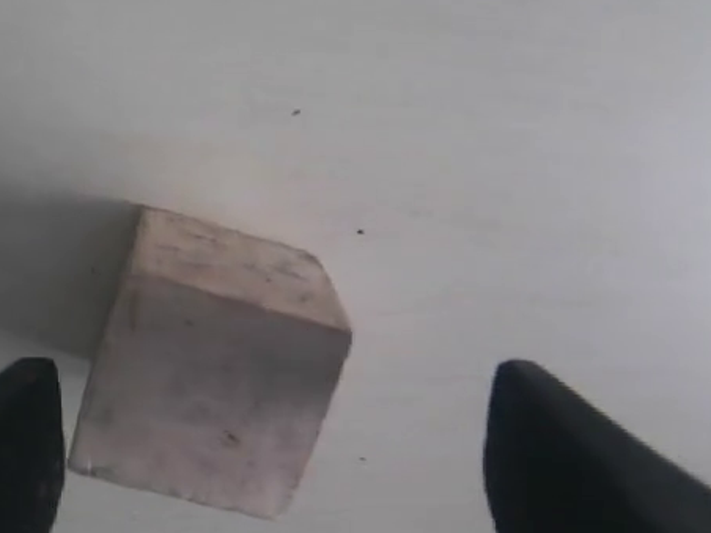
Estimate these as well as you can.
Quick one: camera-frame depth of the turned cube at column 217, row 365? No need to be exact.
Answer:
12 centimeters
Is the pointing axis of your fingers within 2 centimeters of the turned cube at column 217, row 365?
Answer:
Yes
